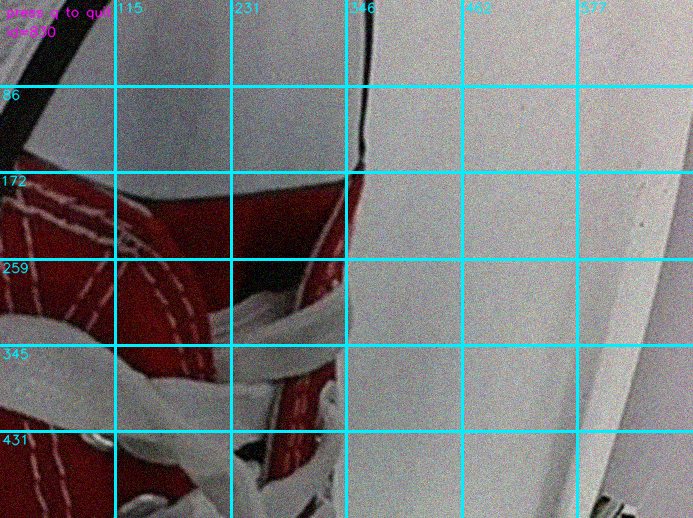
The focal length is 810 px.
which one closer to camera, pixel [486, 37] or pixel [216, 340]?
Pixel [216, 340]

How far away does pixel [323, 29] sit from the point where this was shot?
10.0 centimetres

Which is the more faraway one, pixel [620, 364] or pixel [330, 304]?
Pixel [620, 364]

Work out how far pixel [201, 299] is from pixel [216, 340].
1.0 centimetres

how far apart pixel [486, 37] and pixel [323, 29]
15.8 centimetres

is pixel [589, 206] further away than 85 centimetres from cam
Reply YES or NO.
NO

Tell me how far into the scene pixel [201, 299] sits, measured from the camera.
9.3 centimetres

